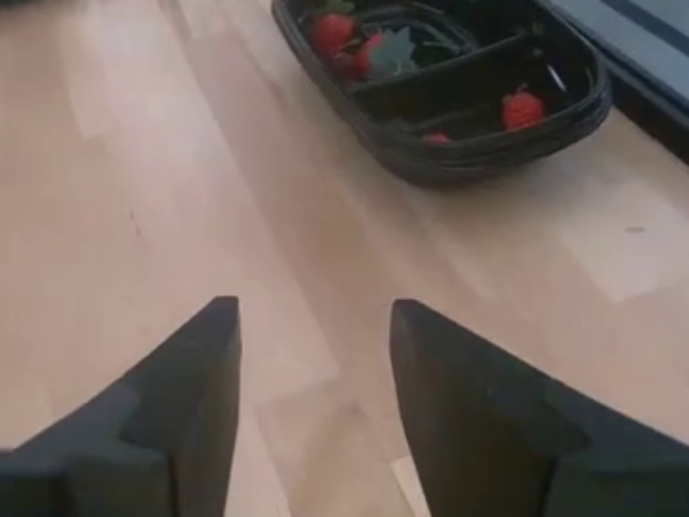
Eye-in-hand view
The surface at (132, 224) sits 36.5 cm from the camera.
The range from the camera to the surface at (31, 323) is 31.9 cm.
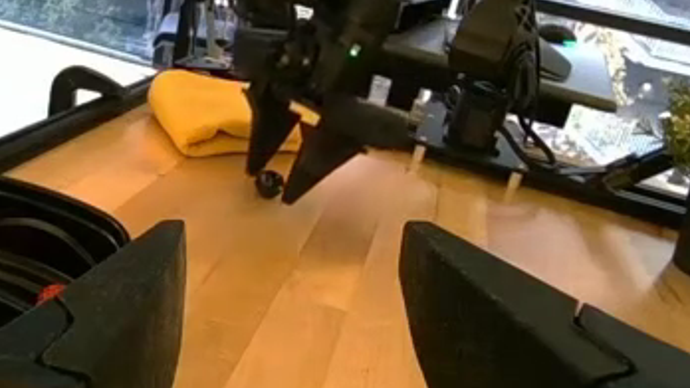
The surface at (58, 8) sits 311.4 cm from the camera.
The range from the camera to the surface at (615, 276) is 61.0 cm.
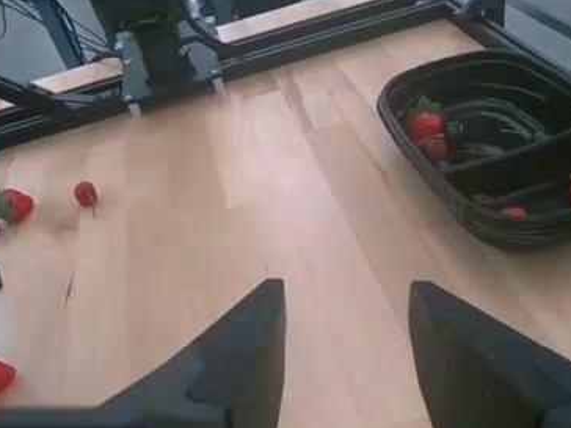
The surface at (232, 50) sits 67.9 cm from the camera.
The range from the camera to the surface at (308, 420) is 29.9 cm.
